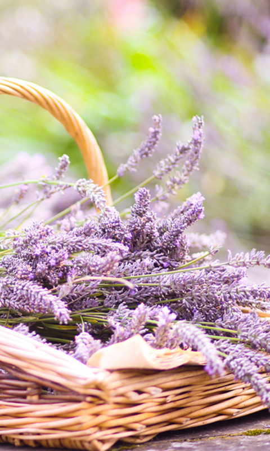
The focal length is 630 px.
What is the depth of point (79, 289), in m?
0.365
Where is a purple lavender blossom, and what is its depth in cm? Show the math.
Location: (179, 155)
Edges: (160, 194), (202, 118)
Span in pixels = √((202 - 160)² + (194 - 118)²) = 87 px
Real span ≈ 6.0 cm
Distance from the camera = focal length · real span / span in pixels = 630 · 6.0 / 87 = 43.4 cm
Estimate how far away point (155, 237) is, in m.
0.400
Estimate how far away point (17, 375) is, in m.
0.340
